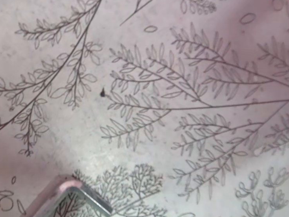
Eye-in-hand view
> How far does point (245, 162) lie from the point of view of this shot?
approximately 156 millimeters
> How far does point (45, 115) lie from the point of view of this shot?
approximately 101 millimeters
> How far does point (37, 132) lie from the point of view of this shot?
approximately 101 millimeters
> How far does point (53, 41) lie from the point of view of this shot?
approximately 98 millimeters
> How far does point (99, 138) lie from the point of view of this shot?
approximately 115 millimeters
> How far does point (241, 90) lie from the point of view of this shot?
approximately 148 millimeters
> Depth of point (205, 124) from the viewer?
approximately 141 millimeters
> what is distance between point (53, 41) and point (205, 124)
approximately 80 millimeters
